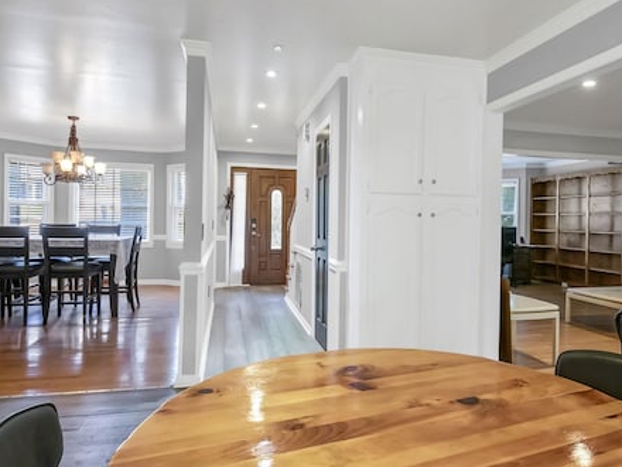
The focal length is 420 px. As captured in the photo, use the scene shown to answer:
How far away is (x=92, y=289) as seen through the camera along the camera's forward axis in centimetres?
564

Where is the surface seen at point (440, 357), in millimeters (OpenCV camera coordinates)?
(442, 418, 1382)

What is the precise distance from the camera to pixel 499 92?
9.98 feet

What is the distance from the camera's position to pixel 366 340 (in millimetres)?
3052

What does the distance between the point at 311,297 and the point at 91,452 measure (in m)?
2.49

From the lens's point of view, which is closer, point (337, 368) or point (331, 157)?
point (337, 368)

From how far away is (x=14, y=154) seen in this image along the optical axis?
6.79 m

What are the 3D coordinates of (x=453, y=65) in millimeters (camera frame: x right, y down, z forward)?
(1114, -1306, 3128)

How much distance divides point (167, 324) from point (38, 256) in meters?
1.79

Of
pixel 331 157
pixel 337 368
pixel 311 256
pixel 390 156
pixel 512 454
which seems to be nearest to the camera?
pixel 512 454

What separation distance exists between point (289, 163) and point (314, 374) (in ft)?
21.4

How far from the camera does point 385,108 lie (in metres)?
3.04

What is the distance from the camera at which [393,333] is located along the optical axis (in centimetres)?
310

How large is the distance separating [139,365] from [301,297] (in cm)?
198

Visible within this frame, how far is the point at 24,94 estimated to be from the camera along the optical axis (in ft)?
15.2

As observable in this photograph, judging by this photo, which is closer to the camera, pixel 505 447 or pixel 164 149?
pixel 505 447

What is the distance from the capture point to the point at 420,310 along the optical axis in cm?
313

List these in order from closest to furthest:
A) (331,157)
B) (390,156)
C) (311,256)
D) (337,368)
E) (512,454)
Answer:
(512,454) < (337,368) < (390,156) < (331,157) < (311,256)

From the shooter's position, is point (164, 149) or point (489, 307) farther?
point (164, 149)

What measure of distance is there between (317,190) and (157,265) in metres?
4.53

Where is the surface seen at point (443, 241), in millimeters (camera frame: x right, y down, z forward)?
(1034, 59, 3149)

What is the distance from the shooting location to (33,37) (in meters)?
3.13

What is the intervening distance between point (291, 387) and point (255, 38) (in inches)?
100
